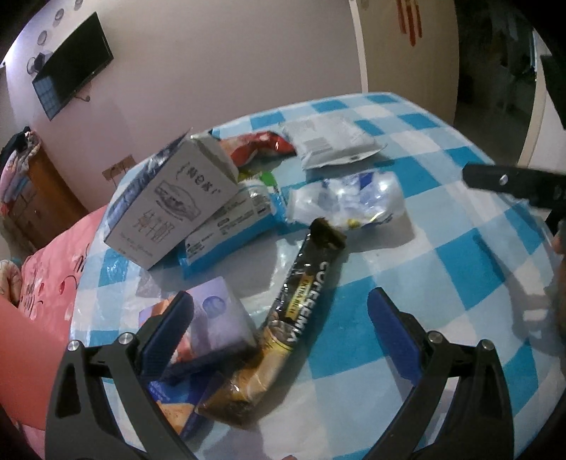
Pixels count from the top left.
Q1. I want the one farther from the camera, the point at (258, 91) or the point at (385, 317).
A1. The point at (258, 91).

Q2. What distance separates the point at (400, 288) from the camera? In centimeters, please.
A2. About 12.3 cm.

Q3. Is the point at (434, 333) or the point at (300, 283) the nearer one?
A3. The point at (434, 333).

